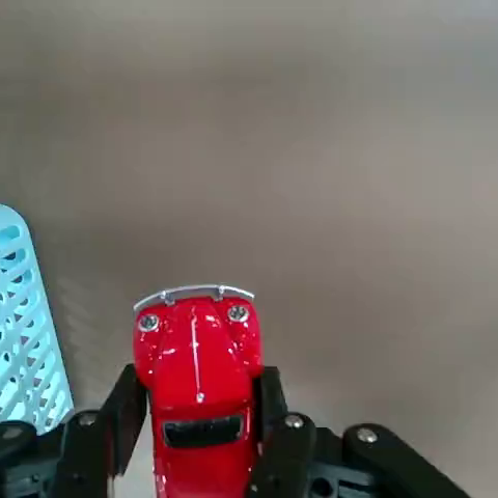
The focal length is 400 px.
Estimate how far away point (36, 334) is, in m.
0.323
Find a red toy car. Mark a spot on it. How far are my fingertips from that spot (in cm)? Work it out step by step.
Where the fingertips would meet: pixel (203, 385), depth ≈ 15.6 cm
Red toy car: pixel (196, 332), depth ≈ 13.4 cm
Forward = object depth − fingertip depth = 13.4 − 15.6 = -2.2 cm
Right of the fingertips ≈ -0.1 cm
Down from the fingertips ≈ -2.5 cm
Total distance = √(forward² + right² + down²) = √((-2.2)² + (-0.1)² + (-2.5)²) = 3.3 cm
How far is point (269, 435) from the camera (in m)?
0.103
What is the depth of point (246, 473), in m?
0.132
